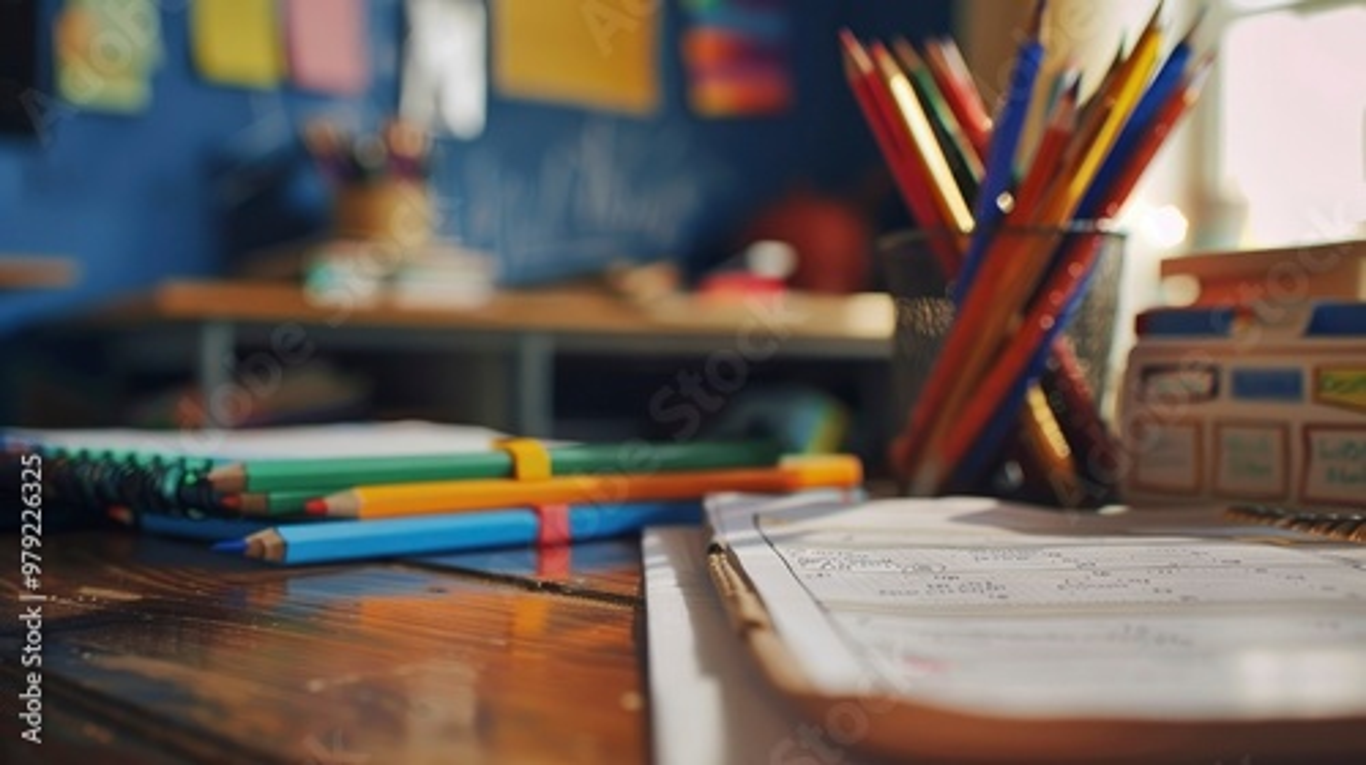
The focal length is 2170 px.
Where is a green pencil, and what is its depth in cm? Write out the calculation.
Location: (487, 463)
Opposite edges: (208, 479), (777, 452)
Size in the image = √((777 - 208)² + (479 - 452)²) = 570 px
Actual size ≈ 17.2 cm
Depth = focal length × actual size / size in the image = 2170 × 17.2 / 570 = 65.5 cm
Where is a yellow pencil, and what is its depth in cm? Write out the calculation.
Location: (580, 487)
Opposite edges: (307, 509), (859, 471)
Size in the image = √((859 - 307)² + (509 - 471)²) = 553 px
Actual size ≈ 17.1 cm
Depth = focal length × actual size / size in the image = 2170 × 17.1 / 553 = 67.1 cm
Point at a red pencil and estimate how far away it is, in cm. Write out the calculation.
Location: (1064, 282)
Opposite edges: (946, 463), (1208, 61)
Size in the image = √((1208 - 946)² + (463 - 61)²) = 480 px
Actual size ≈ 15.3 cm
Depth = focal length × actual size / size in the image = 2170 × 15.3 / 480 = 69.2 cm
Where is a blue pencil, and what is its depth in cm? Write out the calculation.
Location: (449, 534)
Opposite edges: (219, 550), (700, 512)
Size in the image = √((700 - 219)² + (550 - 512)²) = 482 px
Actual size ≈ 14.2 cm
Depth = focal length × actual size / size in the image = 2170 × 14.2 / 482 = 63.9 cm
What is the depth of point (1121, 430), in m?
0.725
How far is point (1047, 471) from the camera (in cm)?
70.7
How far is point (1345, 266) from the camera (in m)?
0.688
